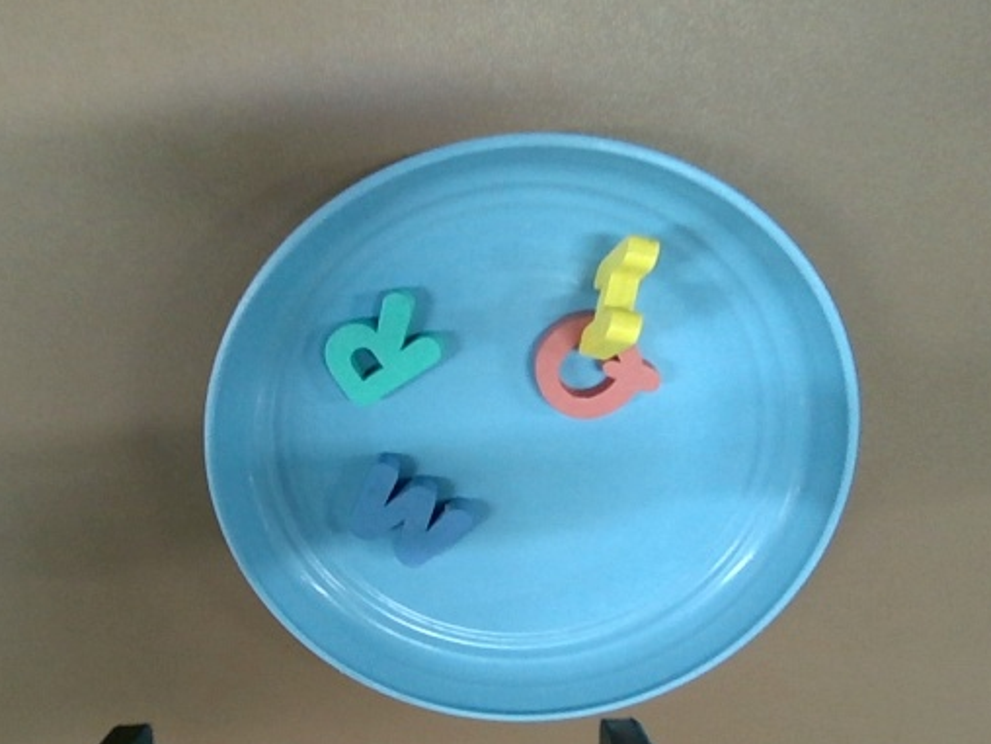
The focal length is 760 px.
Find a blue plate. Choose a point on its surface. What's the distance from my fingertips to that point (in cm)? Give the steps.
Where the fingertips would meet: pixel (379, 731), depth ≈ 16.4 cm
Blue plate: pixel (644, 536), depth ≈ 25.9 cm
Ahead = object depth − fingertip depth = 25.9 − 16.4 = 9.5 cm
Right of the fingertips ≈ 8.4 cm
Down from the fingertips ≈ -3.2 cm
Total distance = √(ahead² + right² + down²) = √(9.5² + 8.4² + (-3.2)²) = 13.1 cm
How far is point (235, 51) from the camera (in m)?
0.21
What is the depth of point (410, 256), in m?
0.22
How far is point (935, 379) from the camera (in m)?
0.24
